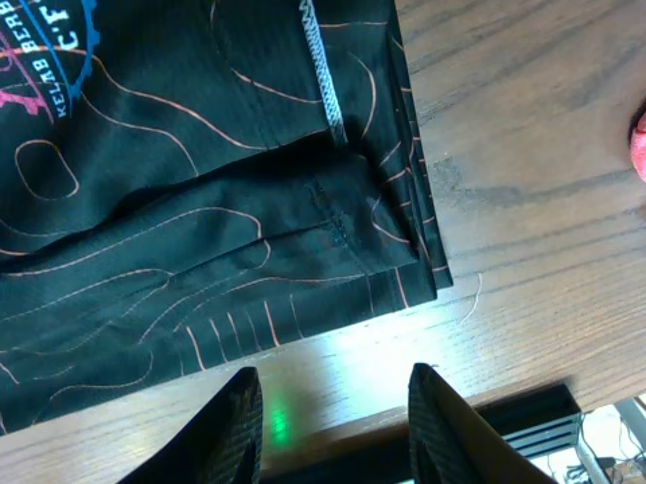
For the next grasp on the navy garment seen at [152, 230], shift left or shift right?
left
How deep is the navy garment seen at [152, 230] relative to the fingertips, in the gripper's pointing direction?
around 5.2 centimeters
